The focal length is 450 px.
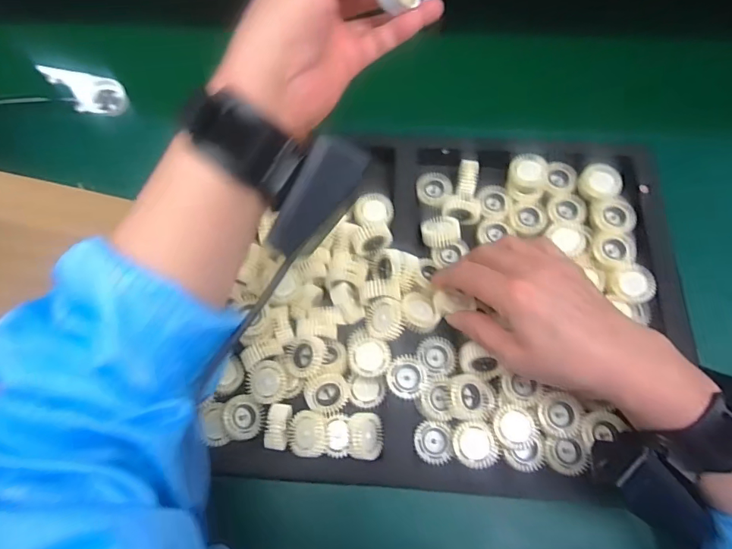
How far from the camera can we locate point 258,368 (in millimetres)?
342

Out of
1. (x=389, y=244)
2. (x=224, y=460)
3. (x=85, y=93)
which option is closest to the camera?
(x=224, y=460)

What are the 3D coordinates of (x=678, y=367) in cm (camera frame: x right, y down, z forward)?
(18.5, 5.5, 28.0)

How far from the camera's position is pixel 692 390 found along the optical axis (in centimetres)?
26.9

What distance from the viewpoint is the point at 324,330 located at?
0.362 metres

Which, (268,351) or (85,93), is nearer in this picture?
(268,351)

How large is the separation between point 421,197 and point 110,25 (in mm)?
2516

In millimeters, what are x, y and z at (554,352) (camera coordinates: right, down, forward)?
(114, 48, 283)

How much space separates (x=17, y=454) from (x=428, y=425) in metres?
0.255

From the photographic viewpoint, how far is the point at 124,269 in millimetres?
210

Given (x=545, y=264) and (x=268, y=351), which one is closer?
(x=545, y=264)

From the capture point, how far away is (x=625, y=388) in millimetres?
273

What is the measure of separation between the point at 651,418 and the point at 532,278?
0.340ft

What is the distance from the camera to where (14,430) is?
0.182m

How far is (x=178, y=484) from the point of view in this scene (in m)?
0.221

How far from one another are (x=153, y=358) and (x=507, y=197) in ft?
1.061

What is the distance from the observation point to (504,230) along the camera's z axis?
40.5 cm

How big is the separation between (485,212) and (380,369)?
178 millimetres

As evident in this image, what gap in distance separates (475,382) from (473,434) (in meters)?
0.037

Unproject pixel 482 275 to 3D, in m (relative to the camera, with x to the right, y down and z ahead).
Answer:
(0.078, 0.001, 0.310)

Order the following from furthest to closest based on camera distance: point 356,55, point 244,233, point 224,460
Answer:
point 224,460
point 356,55
point 244,233

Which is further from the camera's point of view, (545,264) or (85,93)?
(85,93)

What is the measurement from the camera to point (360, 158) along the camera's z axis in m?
0.231
